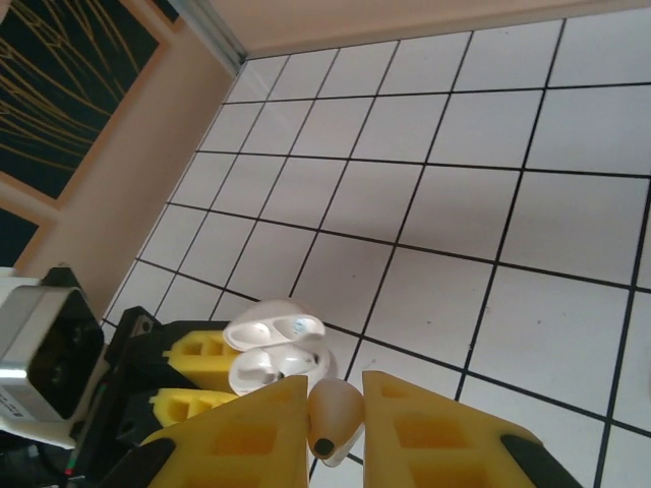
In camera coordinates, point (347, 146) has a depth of 0.509m.
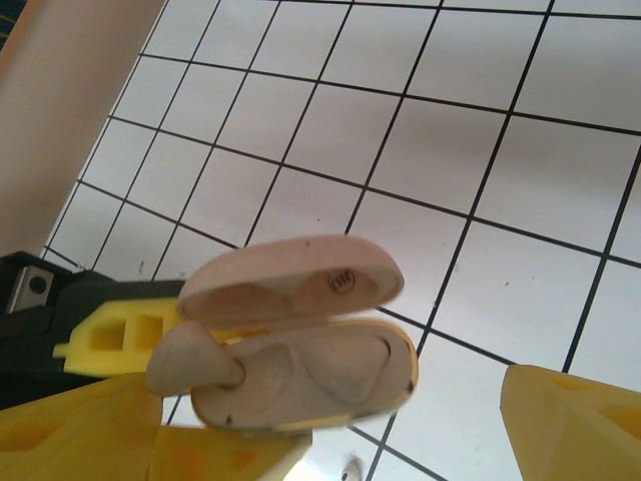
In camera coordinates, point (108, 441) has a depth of 0.073m.
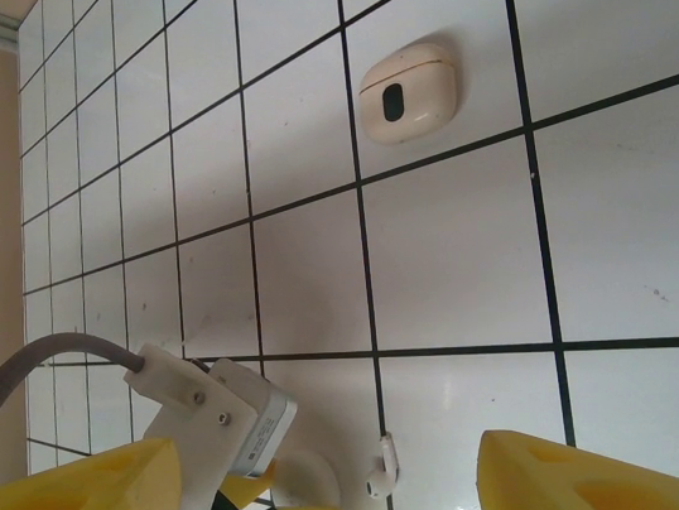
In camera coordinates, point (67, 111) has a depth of 0.598m.
